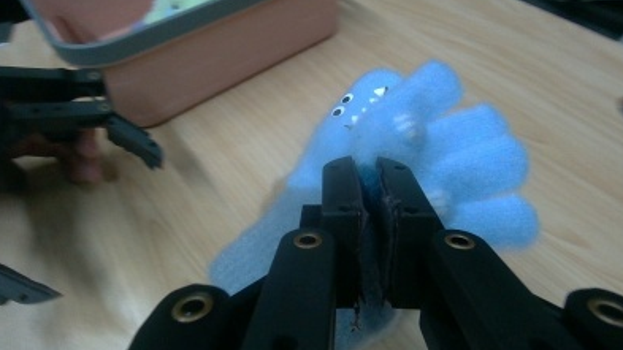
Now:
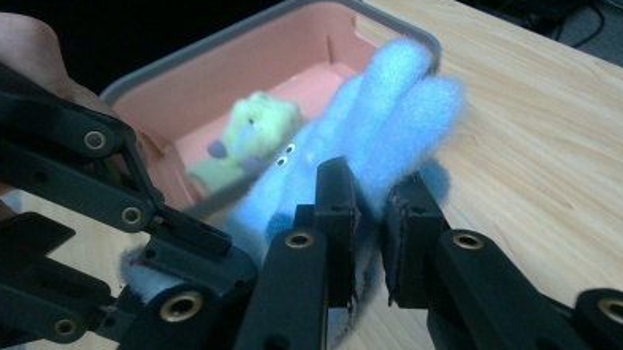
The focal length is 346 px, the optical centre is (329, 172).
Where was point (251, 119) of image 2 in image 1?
[175, 5]
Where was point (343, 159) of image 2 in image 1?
moved
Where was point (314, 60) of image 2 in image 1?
out of view
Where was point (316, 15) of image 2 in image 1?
out of view
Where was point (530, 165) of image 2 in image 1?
[422, 57]
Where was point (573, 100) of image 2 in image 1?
[463, 14]
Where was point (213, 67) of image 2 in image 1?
out of view
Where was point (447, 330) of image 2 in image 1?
on the gripper
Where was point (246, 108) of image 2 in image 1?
out of view
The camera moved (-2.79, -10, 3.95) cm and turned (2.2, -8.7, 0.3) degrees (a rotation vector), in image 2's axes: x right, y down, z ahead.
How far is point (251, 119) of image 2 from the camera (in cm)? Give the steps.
Match in image 1: (175, 5)
Lens distortion: small
With the camera's turn undone = (175, 5) rotated by (-2.2, 8.7, -0.3) degrees = (236, 30)
Disparity in y = 30 - 119 = -89 px
Pixels from centre = 30 - 172 = -142 px
Depth = (focal length * move down - pixels from centre * move ahead) / disparity = (346 * (-10) - (-142) * 3.95) / (-89) = (-3460 - (-560.9)) / (-89) = -2899.1 / (-89) = 32.6 cm
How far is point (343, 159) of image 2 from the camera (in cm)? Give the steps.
Match in image 1: it moved, so can't triangulate
Depth: about 9.7 cm
